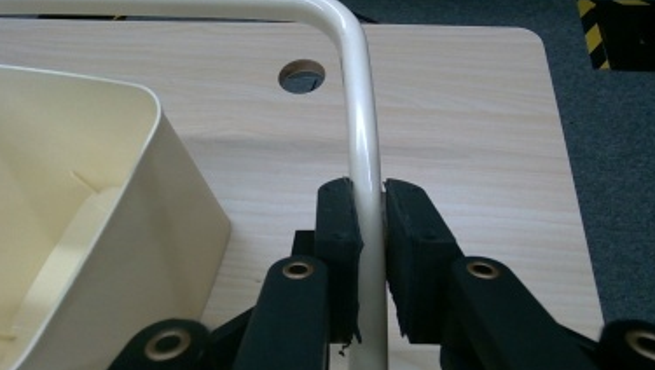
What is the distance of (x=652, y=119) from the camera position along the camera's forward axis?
3.565 ft

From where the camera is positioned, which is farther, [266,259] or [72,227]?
[72,227]

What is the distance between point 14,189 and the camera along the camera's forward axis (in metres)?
0.28

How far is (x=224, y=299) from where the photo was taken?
11.48 inches

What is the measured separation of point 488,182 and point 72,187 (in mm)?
356

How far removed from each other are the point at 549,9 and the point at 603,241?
88.6 centimetres

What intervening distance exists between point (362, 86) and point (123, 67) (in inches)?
16.10

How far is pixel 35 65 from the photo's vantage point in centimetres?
44.4

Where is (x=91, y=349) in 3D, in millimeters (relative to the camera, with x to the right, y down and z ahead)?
(-107, 75, 174)

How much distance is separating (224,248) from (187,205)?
8.2 cm

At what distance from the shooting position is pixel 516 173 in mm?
322

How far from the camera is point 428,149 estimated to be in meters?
0.34

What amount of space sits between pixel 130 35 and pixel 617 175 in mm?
1177

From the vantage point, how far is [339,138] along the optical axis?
0.36m

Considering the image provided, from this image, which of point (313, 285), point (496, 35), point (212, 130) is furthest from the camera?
point (496, 35)

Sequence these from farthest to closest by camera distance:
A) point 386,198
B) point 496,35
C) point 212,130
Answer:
1. point 496,35
2. point 212,130
3. point 386,198

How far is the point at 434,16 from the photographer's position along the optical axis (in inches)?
54.04

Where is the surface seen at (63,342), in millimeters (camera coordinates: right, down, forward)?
(-109, 66, 158)

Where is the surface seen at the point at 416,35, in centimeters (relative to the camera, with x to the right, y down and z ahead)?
(9.9, -16.5, 41.6)

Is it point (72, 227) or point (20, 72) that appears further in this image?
point (72, 227)

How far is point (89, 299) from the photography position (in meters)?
0.17

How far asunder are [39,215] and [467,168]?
356 millimetres

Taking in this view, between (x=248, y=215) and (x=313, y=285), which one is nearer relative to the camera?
(x=313, y=285)
